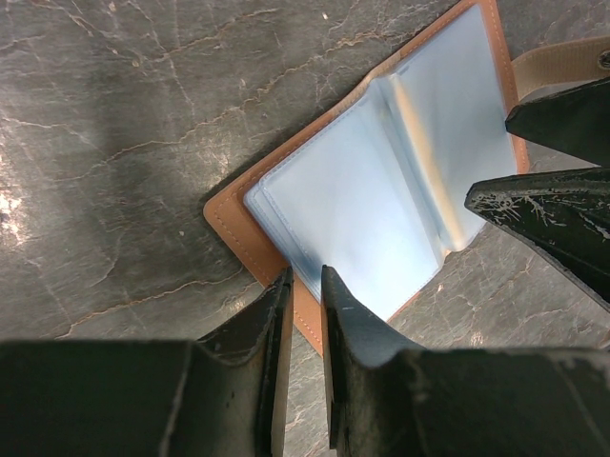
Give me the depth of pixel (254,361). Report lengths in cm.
Approximately 5.9 centimeters
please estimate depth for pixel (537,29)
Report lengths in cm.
Approximately 19.0 centimeters
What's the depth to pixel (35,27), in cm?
Approximately 9.6 centimeters
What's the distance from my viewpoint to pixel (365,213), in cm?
Approximately 15.7 centimeters
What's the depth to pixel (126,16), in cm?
Approximately 10.4 centimeters
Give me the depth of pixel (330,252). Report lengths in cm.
Approximately 15.4 centimeters
